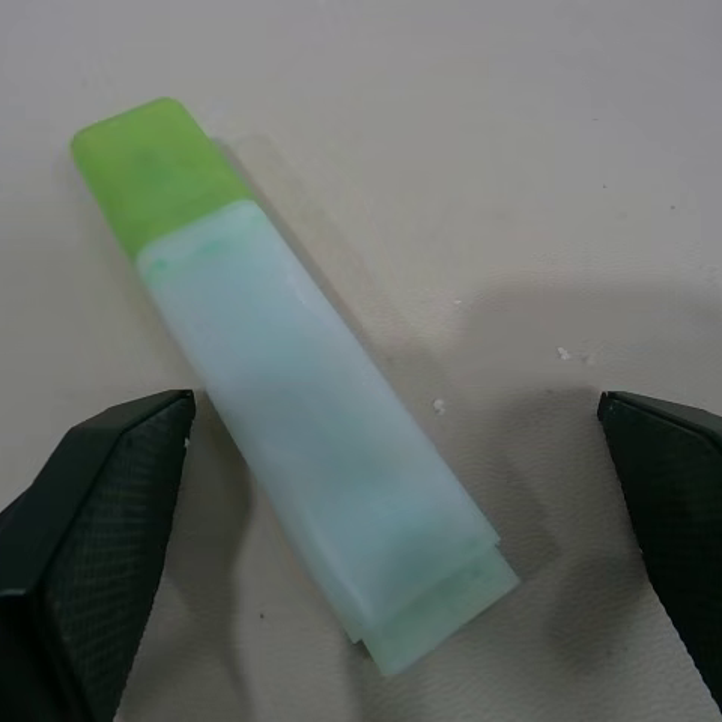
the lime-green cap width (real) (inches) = 0.9
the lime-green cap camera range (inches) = 4.2
